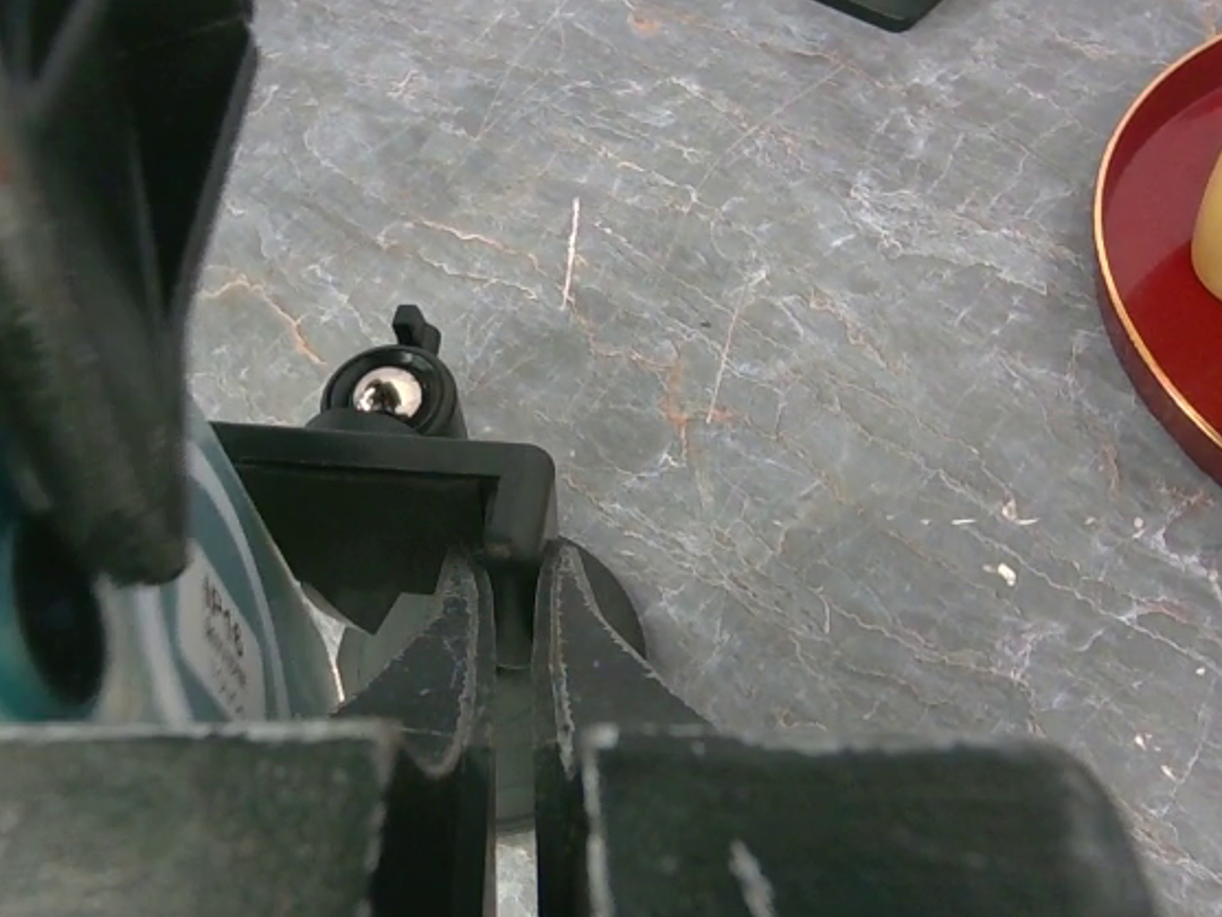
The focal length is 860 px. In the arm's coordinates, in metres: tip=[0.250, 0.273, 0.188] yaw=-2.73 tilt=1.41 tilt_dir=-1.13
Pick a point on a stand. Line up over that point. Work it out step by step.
Stand: pixel (385, 516)
Going straight down, the gripper lands at: (522, 571)
Gap right in the image ≈ -0.022 m
Gap up in the image ≈ 0.007 m
Image right, in the arm's axes = (cos(yaw), sin(yaw)) = (cos(-2.73), sin(-2.73)) = (-0.916, -0.400)
Image up, in the arm's axes = (-sin(yaw), cos(yaw)) = (0.400, -0.916)
Move = gap right × image right + gap up × image up = -0.022 × (-0.916, -0.400) + 0.007 × (0.400, -0.916) = (0.023, 0.002) m
Target = tip + move = (0.250, 0.273) + (0.023, 0.002) = (0.273, 0.275) m
Distance to move = √(0.023² + 0.002²) = 0.023 m
Lined up before the move (within 0.02 m)? 0.023 ≥ 0.02, so no
